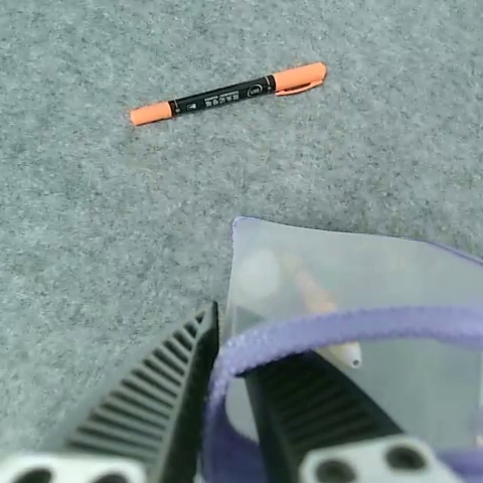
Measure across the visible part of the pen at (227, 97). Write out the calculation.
Actual size: about 14.1 cm
Endpoints: (132, 121), (325, 73)
Size in pixels = sqrt((325 - 132)^2 + (121 - 73)^2) = 199 px
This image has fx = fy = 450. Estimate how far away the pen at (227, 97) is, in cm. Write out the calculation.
Depth = focal length * actual size / size in pixels = 450 * 14.1 / 199 = 31.9 cm
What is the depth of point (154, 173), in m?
0.294
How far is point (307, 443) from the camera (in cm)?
8.0
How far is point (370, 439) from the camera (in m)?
0.080
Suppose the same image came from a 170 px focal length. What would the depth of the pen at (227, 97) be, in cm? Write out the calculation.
Depth = focal length * actual size / size in pixels = 170 * 14.1 / 199 = 12.0 cm
